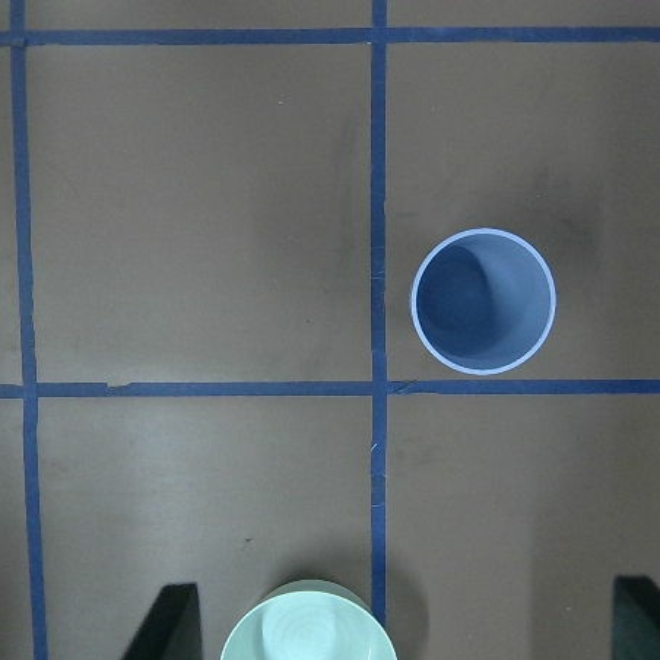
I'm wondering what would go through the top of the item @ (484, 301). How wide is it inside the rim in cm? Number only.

7.2

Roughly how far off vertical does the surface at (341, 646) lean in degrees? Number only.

83

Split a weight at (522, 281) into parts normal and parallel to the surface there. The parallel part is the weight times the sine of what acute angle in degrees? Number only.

85

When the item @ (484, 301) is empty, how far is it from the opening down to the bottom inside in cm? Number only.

10.3

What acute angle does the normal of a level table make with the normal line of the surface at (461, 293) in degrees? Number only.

2

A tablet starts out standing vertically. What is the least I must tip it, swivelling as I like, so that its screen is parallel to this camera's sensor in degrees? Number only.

86

